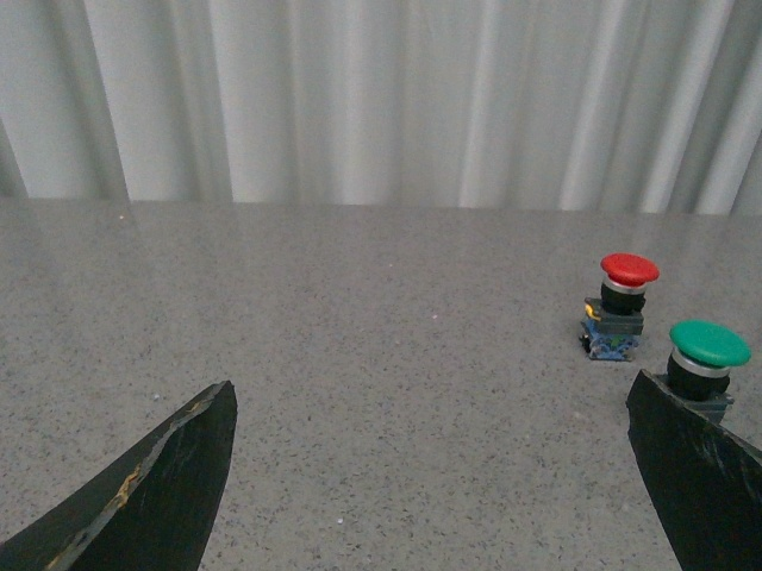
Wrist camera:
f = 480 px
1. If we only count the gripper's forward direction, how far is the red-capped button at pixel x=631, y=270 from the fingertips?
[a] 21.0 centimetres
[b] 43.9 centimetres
a
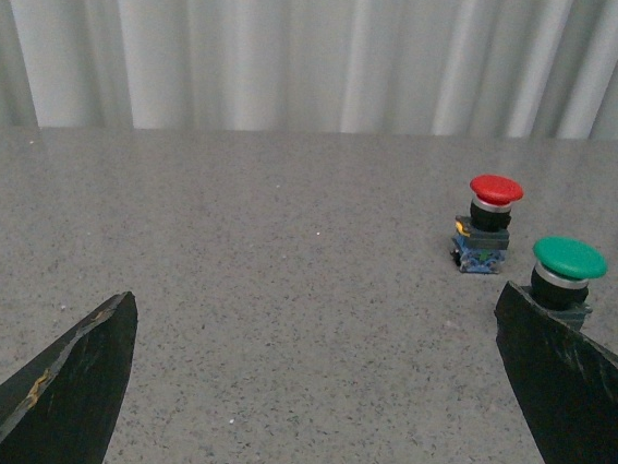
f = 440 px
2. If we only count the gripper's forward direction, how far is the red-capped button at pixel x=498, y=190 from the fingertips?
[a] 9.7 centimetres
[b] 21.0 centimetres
b
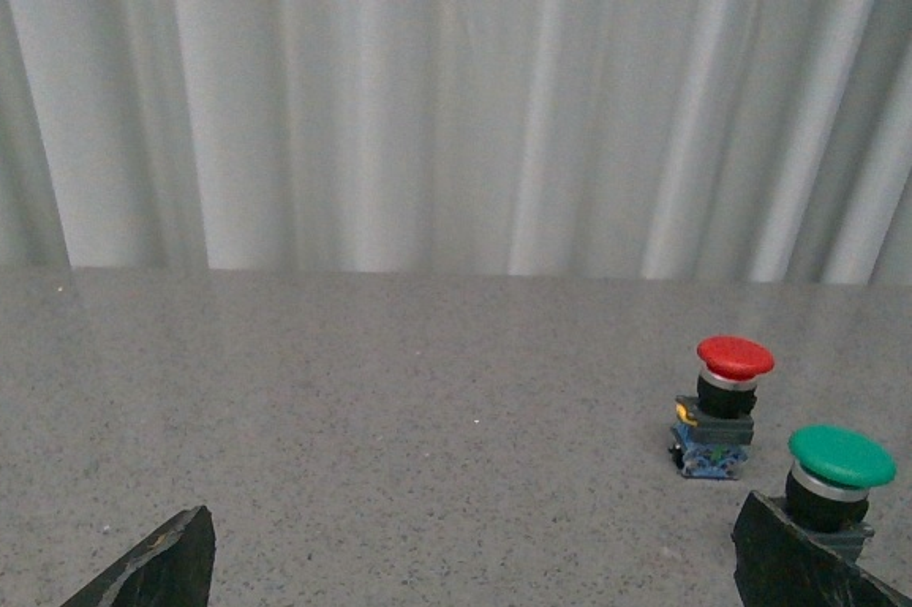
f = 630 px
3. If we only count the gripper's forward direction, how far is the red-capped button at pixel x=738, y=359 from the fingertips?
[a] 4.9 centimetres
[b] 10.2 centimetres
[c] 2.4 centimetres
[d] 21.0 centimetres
d
